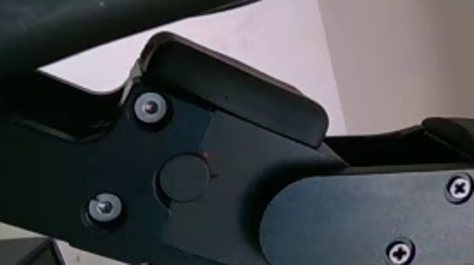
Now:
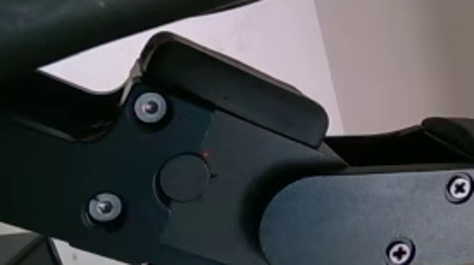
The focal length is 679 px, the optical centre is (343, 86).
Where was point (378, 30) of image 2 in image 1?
[381, 28]
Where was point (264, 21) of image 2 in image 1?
[267, 19]
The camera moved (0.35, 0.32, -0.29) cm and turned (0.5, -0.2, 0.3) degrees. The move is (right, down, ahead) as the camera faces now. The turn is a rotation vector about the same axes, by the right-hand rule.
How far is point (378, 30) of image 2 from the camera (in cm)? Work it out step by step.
Same point in image 1: (381, 28)
Lens distortion: small
Corrected for the turn = (381, 28) rotated by (-0.5, 0.2, -0.3) degrees = (383, 34)
Parallax in x = 383 − 378 = 5 px, too small to triangulate
Depth by eye ≈ 54.9 cm
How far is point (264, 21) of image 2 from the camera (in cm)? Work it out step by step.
Same point in image 1: (267, 19)
Lens distortion: small
Corrected for the turn = (267, 19) rotated by (-0.5, 0.2, -0.3) degrees = (269, 25)
Parallax in x = 269 − 264 = 5 px, too small to triangulate
Depth by eye ≈ 47.1 cm
